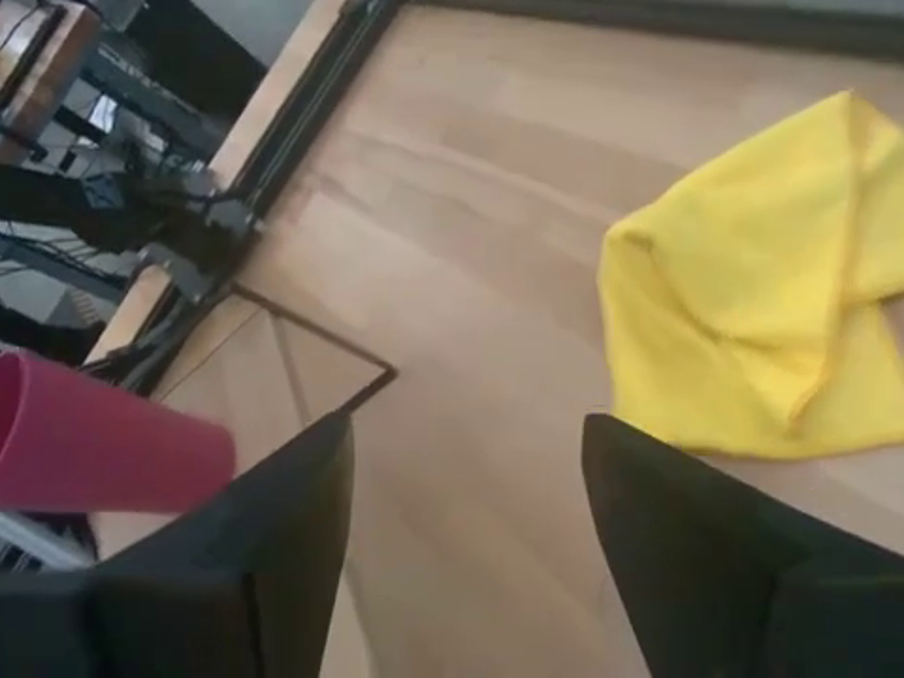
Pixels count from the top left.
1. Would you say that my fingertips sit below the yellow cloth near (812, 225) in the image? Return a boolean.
True.
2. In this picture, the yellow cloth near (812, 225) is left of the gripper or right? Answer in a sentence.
The answer is right.
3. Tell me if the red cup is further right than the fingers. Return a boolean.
False
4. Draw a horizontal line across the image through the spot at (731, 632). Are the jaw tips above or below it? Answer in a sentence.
In the image, the jaw tips are above the spot at (731, 632).
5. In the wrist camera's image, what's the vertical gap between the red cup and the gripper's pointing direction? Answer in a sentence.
It's 0.093 m down.
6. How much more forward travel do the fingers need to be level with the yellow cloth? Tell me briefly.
About 0.261 m.
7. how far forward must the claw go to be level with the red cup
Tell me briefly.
Close to 0.158 m.
